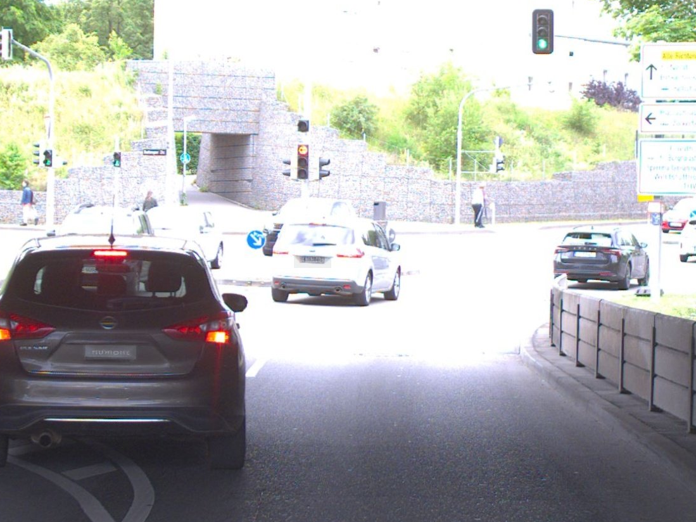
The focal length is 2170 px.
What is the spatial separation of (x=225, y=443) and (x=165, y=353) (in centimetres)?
64

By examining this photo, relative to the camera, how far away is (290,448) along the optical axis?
1590 centimetres

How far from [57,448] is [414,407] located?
7352mm

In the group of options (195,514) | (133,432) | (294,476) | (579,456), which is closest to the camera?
(195,514)

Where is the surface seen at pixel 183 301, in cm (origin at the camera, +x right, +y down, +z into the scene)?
(-100, 25, 1324)

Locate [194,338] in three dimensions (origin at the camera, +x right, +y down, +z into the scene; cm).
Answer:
(-93, 46, 1308)

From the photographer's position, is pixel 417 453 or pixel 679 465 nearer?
pixel 679 465

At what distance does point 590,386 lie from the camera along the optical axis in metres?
21.7

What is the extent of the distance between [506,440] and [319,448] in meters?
1.67

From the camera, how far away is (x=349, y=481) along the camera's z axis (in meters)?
13.8

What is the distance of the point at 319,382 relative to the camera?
23.0 meters

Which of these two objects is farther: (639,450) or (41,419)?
(639,450)

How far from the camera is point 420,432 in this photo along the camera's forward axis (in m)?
17.6

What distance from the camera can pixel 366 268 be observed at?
131ft

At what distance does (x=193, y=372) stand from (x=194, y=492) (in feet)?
2.34

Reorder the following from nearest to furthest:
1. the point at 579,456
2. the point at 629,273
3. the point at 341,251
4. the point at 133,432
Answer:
the point at 133,432, the point at 579,456, the point at 341,251, the point at 629,273

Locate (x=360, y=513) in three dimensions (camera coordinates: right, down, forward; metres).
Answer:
(0.07, 1.40, 12.12)

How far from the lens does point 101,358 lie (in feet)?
42.1

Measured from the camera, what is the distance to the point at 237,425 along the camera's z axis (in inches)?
513

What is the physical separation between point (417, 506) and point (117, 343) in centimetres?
205

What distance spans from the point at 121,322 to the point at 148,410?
560 millimetres

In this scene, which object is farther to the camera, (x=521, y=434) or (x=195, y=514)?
(x=521, y=434)

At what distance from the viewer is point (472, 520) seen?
39.7ft
